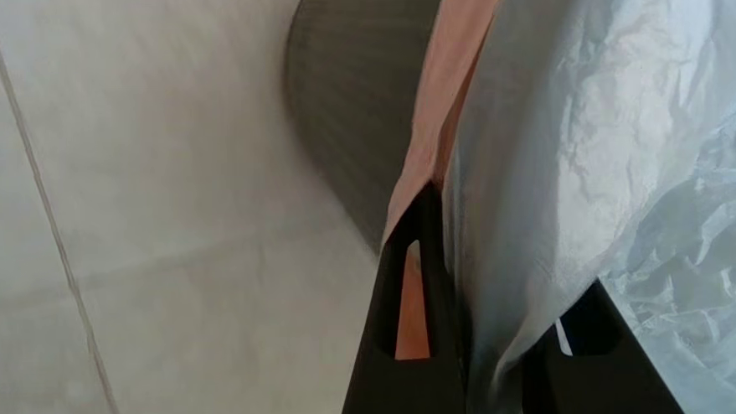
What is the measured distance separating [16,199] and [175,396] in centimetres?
16.2

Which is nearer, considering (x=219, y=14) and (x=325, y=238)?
(x=219, y=14)

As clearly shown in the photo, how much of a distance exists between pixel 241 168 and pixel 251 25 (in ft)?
0.308

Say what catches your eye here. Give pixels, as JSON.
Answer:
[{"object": "bin", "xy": [358, 75]}]

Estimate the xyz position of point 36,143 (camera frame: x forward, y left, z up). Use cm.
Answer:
(33.7, 19.1, 3.7)

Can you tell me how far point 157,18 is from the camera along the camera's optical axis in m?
0.348

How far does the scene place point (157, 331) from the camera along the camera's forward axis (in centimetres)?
37.8

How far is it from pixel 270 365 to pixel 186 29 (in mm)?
240

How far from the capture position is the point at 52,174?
1.124 feet

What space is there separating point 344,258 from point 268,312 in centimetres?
6.8

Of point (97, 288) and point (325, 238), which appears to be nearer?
point (97, 288)

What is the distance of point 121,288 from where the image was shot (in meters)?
0.366

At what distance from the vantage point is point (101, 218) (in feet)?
1.168

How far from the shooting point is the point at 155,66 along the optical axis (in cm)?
35.3

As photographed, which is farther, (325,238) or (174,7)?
(325,238)

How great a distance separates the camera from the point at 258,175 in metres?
0.386

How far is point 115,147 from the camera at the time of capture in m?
0.352

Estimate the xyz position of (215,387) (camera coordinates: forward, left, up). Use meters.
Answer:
(0.400, 0.108, -0.129)
